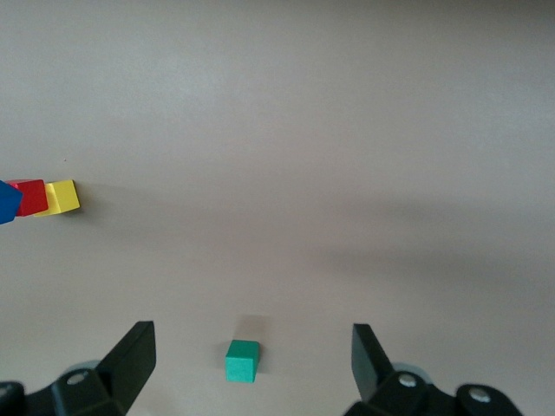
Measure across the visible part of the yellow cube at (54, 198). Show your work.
Physical size ≈ 5.0 cm
Opposite edges: (51, 183), (58, 214)
Size in the image = √((58 − 51)² + (214 − 183)²) = 32 px
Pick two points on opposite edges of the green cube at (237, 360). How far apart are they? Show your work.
Physical size ≈ 5.5 cm
Opposite edges: (225, 360), (257, 362)
Size in the image = √((257 − 225)² + (362 − 360)²) = 32 px
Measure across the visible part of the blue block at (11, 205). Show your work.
Physical size ≈ 5.1 cm
Opposite edges: (11, 186), (11, 221)
Size in the image = 221 − 186 = 35 px
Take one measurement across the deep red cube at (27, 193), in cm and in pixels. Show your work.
Physical size ≈ 5.3 cm
Opposite edges: (24, 179), (33, 213)
Size in the image = √((33 − 24)² + (213 − 179)²) = 35 px
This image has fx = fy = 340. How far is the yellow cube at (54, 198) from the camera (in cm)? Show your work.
Distance = focal length × physical size ÷ size in the image = 340 × 5.0 ÷ 32 = 53.1 cm
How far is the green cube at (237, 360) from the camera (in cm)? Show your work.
Distance = focal length × physical size ÷ size in the image = 340 × 5.5 ÷ 32 = 58.4 cm
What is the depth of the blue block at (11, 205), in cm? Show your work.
Distance = focal length × physical size ÷ size in the image = 340 × 5.1 ÷ 35 = 49.5 cm
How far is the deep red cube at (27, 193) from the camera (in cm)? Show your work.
Distance = focal length × physical size ÷ size in the image = 340 × 5.3 ÷ 35 = 51.5 cm
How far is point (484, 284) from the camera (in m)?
0.549
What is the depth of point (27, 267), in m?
0.622
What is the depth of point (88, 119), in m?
0.548
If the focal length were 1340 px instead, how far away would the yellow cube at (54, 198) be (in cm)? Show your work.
Distance = focal length × physical size ÷ size in the image = 1340 × 5.0 ÷ 32 = 209.4 cm
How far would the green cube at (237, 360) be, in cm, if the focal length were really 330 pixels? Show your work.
Distance = focal length × physical size ÷ size in the image = 330 × 5.5 ÷ 32 = 56.7 cm
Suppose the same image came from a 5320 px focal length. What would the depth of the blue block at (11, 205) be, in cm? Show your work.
Distance = focal length × physical size ÷ size in the image = 5320 × 5.1 ÷ 35 = 775.2 cm
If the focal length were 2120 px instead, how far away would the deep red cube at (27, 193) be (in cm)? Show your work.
Distance = focal length × physical size ÷ size in the image = 2120 × 5.3 ÷ 35 = 321.0 cm
